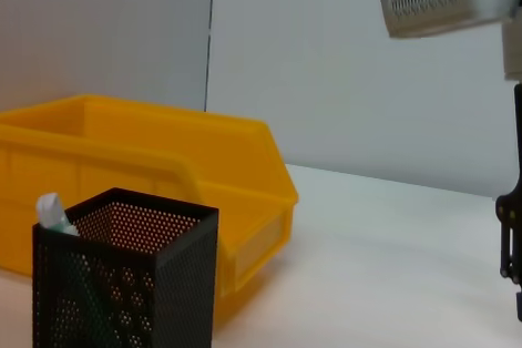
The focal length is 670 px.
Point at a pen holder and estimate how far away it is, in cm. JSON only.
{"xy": [125, 289], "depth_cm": 32.8}
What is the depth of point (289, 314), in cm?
49.4
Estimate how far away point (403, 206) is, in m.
0.75
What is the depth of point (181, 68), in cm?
82.6
